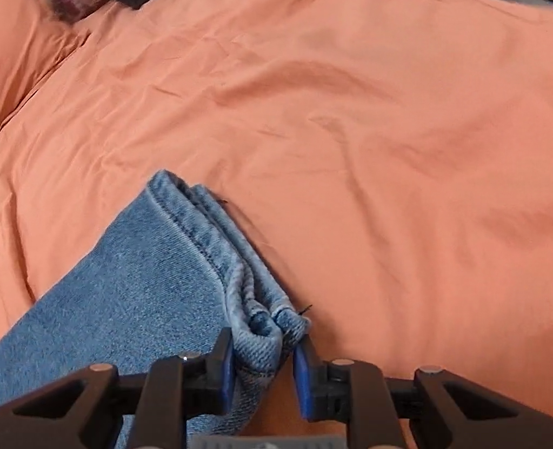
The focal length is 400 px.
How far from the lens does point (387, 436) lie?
0.06m

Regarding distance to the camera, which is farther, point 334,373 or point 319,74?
point 319,74

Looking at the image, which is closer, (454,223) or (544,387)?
(544,387)

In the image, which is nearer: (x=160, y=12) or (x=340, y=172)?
(x=340, y=172)

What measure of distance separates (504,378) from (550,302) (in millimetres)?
45

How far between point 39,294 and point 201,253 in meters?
0.23

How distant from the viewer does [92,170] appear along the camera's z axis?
0.37 meters

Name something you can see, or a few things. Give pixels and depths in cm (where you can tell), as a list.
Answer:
- stacked leg hems (258,312)
- orange bedsheet (409,107): 25.2 cm

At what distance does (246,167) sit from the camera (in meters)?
0.28

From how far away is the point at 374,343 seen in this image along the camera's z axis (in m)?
0.18

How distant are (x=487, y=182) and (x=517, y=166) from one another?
0.071ft

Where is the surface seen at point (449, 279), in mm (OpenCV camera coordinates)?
(85, 26, 183)

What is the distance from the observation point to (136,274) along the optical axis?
199 millimetres

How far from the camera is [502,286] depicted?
17.2 centimetres

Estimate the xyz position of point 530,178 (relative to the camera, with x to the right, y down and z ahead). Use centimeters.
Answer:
(14.1, -2.7, 19.1)

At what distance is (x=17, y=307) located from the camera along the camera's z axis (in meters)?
0.32

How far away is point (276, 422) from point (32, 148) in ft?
1.64

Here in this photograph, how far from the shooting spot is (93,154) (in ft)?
1.27
